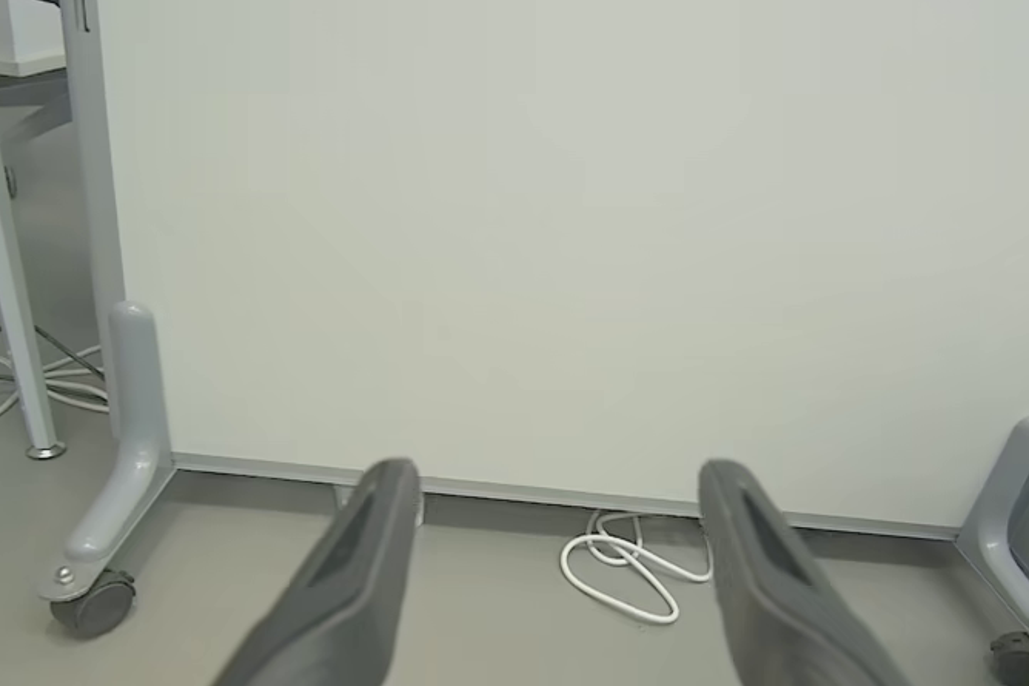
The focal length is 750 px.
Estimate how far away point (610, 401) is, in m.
0.791
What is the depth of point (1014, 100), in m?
0.661
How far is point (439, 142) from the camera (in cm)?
64.7
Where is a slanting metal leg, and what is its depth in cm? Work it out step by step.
Location: (144, 461)
Edges: (90, 590), (156, 335)
Span in the image = sqrt((156 - 90)^2 + (590 - 335)^2) = 263 px
Actual span ≈ 24.5 cm
Distance from the camera = focal length * actual span / span in the image = 750 * 24.5 / 263 = 69.9 cm
